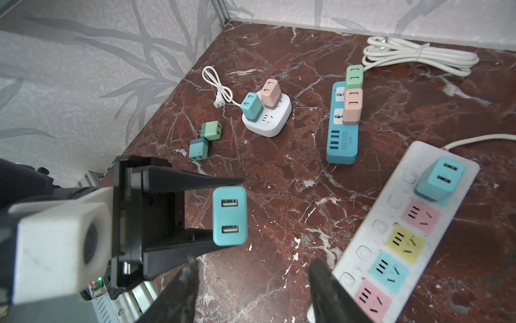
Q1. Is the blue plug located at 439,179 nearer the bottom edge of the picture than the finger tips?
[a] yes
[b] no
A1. [b] no

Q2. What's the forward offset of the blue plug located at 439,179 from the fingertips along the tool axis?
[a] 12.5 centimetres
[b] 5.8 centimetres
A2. [a] 12.5 centimetres

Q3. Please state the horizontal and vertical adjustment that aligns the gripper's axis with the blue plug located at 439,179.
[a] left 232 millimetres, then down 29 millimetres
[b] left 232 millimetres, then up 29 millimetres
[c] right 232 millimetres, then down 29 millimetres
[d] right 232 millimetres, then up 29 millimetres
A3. [c] right 232 millimetres, then down 29 millimetres

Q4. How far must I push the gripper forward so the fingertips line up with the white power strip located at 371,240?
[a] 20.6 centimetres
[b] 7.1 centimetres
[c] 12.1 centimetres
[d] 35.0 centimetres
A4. [c] 12.1 centimetres

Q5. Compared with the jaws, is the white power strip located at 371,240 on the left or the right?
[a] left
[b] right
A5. [b] right

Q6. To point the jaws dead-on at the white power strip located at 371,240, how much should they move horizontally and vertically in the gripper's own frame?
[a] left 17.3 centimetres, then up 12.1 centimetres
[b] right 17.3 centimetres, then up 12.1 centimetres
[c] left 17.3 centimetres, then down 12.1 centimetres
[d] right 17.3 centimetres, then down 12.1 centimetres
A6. [d] right 17.3 centimetres, then down 12.1 centimetres

